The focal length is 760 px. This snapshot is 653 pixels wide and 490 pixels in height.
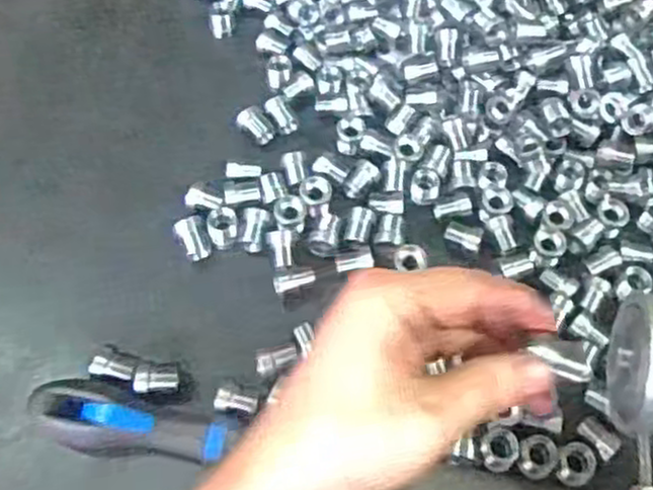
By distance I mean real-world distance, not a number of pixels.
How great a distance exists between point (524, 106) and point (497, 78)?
2.8cm

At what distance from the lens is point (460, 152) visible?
0.522m

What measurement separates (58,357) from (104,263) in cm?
6.6

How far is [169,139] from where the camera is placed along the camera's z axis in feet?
1.810

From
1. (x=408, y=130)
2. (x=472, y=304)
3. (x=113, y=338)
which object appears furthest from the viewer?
(x=408, y=130)

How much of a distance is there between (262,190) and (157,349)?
118 millimetres

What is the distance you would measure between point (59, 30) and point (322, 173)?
0.241 meters

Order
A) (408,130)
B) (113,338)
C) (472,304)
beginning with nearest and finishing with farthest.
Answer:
1. (472,304)
2. (113,338)
3. (408,130)

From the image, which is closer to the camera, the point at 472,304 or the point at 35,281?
the point at 472,304

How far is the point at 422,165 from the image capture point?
1.706 feet

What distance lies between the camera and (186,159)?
0.548m

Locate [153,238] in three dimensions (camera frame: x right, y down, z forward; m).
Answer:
(-0.112, -0.008, 0.515)

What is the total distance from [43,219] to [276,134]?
0.531 ft

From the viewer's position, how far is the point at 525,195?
0.509 metres

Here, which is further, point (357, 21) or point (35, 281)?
point (357, 21)

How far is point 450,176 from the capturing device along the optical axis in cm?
51.6

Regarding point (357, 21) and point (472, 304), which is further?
point (357, 21)

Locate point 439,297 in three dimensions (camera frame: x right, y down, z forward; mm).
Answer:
(43, 18, 289)

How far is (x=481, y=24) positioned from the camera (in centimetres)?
51.4

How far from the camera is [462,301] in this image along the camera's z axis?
0.291 m

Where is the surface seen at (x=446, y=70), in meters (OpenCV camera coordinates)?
(0.087, -0.127, 0.532)

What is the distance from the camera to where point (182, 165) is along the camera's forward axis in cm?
54.4

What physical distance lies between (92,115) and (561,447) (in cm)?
37.6
